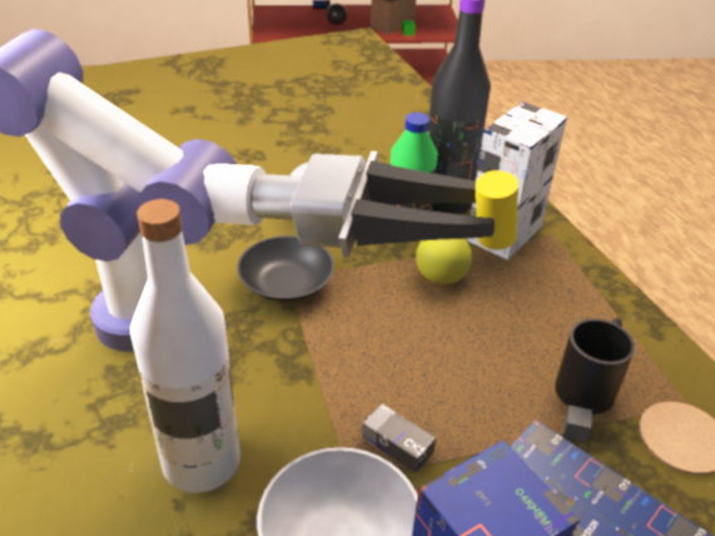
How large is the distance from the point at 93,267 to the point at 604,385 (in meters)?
0.629

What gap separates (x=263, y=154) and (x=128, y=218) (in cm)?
45.7

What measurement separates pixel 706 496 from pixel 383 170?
1.447 feet

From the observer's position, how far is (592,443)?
2.512ft

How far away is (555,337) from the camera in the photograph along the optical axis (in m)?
0.879

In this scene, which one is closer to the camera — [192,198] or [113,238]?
[192,198]

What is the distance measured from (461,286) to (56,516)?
20.64 inches

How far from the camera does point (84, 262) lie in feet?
3.143

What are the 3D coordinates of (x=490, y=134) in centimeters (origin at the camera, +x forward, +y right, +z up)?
(90.2, 16.0, 16.1)

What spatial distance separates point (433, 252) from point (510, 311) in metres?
0.118

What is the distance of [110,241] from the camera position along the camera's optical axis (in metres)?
0.740

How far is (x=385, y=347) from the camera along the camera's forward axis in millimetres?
858

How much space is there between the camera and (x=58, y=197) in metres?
1.065

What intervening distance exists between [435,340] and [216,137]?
1.802 feet

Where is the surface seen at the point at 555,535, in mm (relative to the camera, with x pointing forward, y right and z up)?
(467, 123, -166)

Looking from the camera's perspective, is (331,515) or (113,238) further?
(113,238)

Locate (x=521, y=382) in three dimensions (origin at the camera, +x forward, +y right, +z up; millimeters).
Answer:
(824, 181, -126)

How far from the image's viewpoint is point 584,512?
27.25 inches

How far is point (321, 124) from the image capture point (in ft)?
4.088

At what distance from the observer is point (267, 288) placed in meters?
0.923
